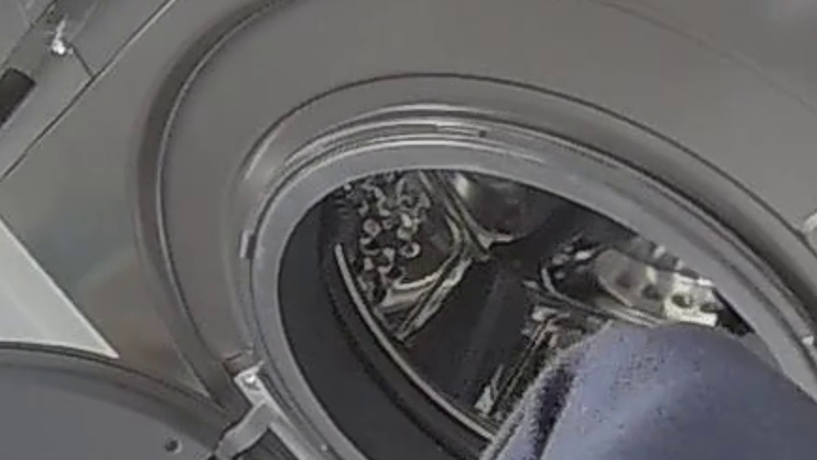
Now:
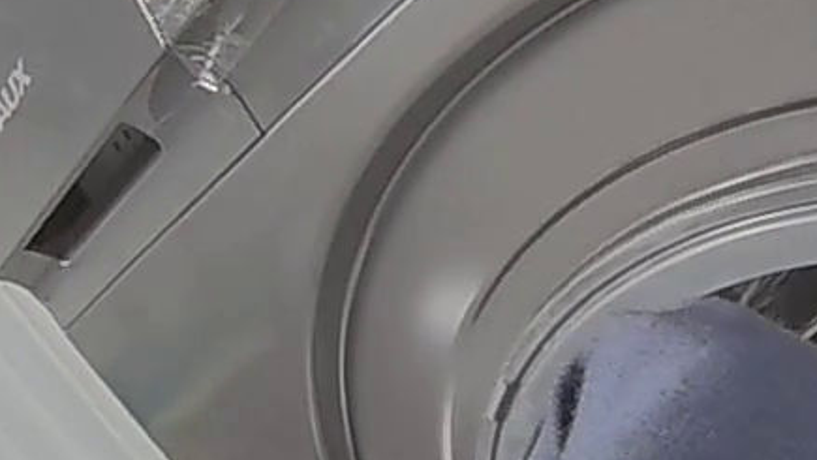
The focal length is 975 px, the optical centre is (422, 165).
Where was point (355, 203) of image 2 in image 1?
[154, 121]
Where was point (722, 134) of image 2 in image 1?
[345, 92]
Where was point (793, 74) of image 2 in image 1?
[374, 62]
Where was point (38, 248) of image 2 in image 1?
out of view
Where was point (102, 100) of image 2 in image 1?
out of view
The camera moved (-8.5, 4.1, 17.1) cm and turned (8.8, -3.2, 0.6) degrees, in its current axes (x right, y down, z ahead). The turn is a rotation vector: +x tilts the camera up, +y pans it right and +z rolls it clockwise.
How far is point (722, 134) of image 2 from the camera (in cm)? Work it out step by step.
Match in image 1: (345, 92)
Lens distortion: small
Without the rotation = (345, 92) rotated by (-8.8, 3.2, -0.6) degrees = (400, 243)
Shift in x = 400 - 722 = -322 px
Pixels from centre = 400 - 422 = -22 px
Depth = (focal length × move right - pixels from centre × move ahead) / shift = (975 × (-8.5) - (-22) × 17.1) / (-322) = (-8287.5 - (-376.2)) / (-322) = -7911.3 / (-322) = 24.6 cm
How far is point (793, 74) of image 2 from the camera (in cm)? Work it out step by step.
Match in image 1: (374, 62)
Lens distortion: too large to triangulate
Depth by eye ≈ 22.1 cm
